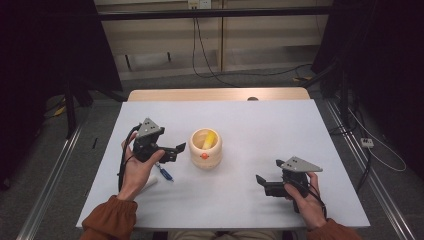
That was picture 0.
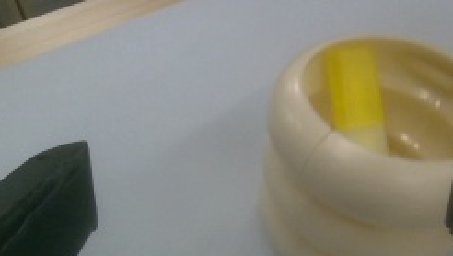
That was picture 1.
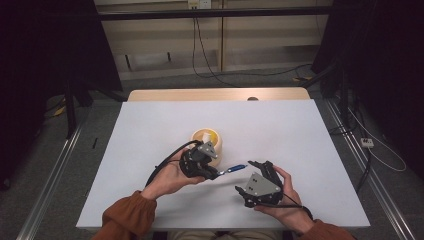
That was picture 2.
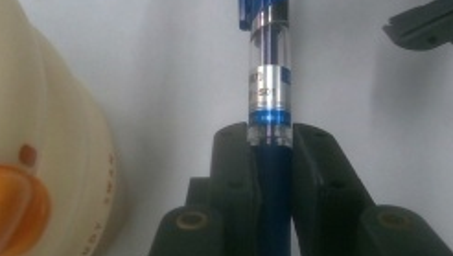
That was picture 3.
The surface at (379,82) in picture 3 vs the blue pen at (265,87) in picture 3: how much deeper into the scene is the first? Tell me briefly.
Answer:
Approximately 0.085 m.
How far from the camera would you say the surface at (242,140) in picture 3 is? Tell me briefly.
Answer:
Close to 0.095 m.
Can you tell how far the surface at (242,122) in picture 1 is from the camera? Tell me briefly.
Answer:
Approximately 0.287 m.
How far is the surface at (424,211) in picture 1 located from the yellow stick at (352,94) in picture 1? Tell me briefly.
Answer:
The distance is about 0.073 m.
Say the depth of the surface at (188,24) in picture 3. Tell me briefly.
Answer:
Around 0.180 m.
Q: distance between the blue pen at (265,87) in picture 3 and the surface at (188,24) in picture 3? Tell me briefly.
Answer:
Just about 0.100 m.
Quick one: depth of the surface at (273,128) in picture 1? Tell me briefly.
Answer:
It's roughly 0.164 m from the lens.
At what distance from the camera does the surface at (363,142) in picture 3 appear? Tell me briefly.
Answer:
Its depth is about 0.167 m.
